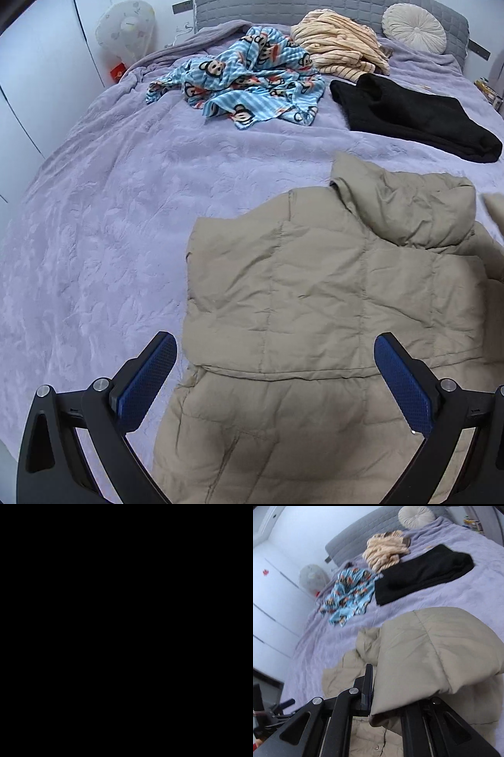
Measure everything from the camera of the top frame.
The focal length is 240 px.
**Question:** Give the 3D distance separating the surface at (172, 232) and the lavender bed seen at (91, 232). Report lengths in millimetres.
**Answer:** Around 171 millimetres

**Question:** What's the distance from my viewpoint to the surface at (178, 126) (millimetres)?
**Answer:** Around 458 millimetres

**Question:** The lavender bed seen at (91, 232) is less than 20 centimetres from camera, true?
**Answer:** No

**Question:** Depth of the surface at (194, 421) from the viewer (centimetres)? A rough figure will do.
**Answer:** Around 19 centimetres

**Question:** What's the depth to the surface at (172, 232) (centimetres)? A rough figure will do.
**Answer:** Around 33 centimetres

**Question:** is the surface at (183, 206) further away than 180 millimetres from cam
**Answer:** Yes

